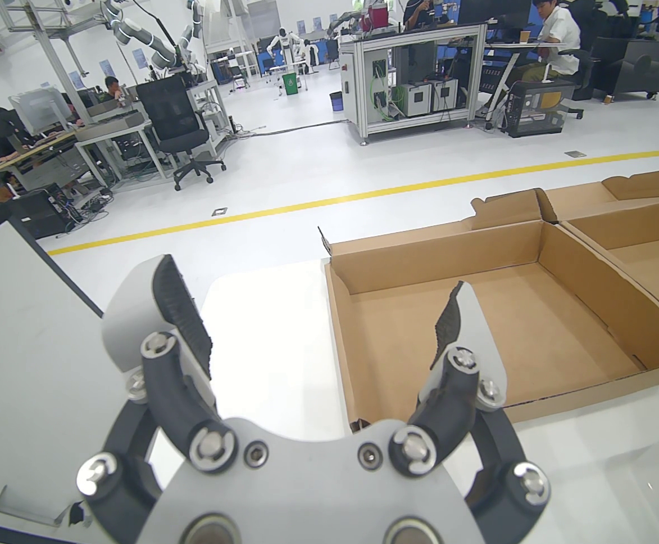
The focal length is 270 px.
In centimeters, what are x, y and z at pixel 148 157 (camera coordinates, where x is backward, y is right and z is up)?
(-336.6, -243.9, 154.7)

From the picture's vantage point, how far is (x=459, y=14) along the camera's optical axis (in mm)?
2596

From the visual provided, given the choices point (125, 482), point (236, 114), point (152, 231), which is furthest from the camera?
point (236, 114)

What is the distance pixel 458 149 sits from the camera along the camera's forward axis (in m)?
2.50

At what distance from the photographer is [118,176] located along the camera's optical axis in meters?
3.23

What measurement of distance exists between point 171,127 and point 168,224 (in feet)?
4.03

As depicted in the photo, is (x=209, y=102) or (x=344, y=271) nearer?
(x=344, y=271)

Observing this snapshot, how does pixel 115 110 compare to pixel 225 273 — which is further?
pixel 115 110

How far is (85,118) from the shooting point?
9.567 feet

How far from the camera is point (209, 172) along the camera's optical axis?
303.8 cm

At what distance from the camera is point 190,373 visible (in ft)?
0.26

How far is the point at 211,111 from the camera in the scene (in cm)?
340.0

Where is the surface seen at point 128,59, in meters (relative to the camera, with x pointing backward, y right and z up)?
(-3.618, -3.055, 3.245)

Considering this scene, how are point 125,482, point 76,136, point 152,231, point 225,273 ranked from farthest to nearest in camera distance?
point 76,136 → point 152,231 → point 225,273 → point 125,482

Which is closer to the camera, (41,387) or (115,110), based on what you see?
(41,387)

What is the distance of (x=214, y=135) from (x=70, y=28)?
2.31 meters

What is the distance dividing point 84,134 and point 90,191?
67.0cm

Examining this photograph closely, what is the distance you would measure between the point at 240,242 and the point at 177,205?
112.7 centimetres

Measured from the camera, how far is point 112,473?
0.193ft

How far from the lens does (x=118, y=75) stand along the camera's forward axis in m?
3.66

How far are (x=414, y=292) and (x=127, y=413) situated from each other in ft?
1.23

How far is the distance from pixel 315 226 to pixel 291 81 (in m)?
5.09

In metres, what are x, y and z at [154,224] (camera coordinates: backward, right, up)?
(-2.248, -1.545, 0.420)
